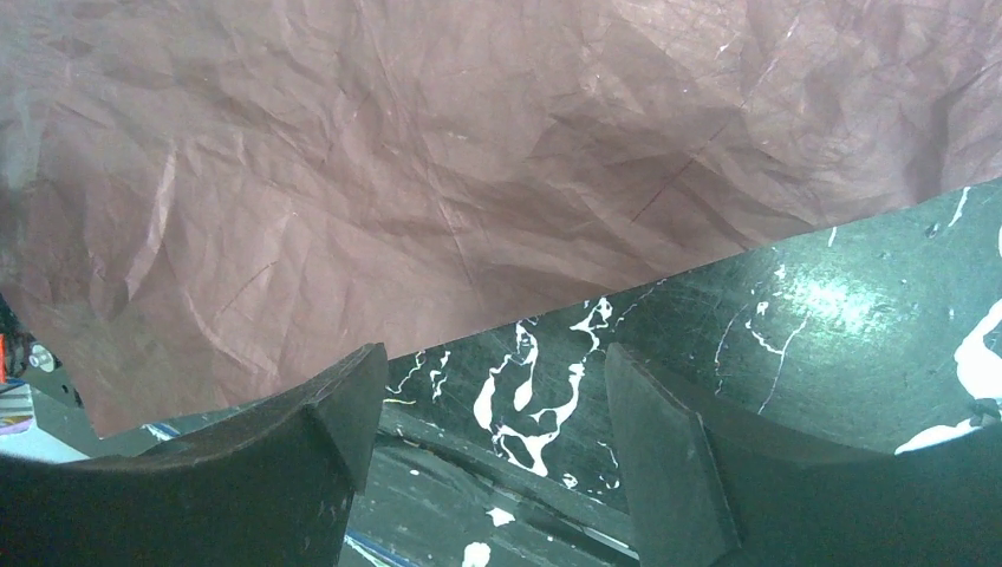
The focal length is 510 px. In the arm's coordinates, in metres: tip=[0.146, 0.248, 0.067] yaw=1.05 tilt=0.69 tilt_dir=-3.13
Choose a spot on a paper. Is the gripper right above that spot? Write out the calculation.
Paper: pixel (314, 177)
Going straight down, the gripper lands at: (532, 298)
Error right in the image: about -0.094 m
Error up in the image: about 0.043 m
Image right, in the arm's axes = (cos(yaw), sin(yaw)) = (cos(1.05), sin(1.05)) = (0.498, 0.867)
Image up, in the arm's axes = (-sin(yaw), cos(yaw)) = (-0.867, 0.498)
Move = error right * image right + error up * image up = -0.094 * (0.498, 0.867) + 0.043 * (-0.867, 0.498) = (-0.084, -0.060) m
Target = tip + move = (0.146, 0.248) + (-0.084, -0.060) = (0.062, 0.188) m
Distance to move = sqrt((-0.084)^2 + (-0.060)^2) = 0.103 m
Lined up (within 0.02 m)? 0.103 >= 0.02, so no
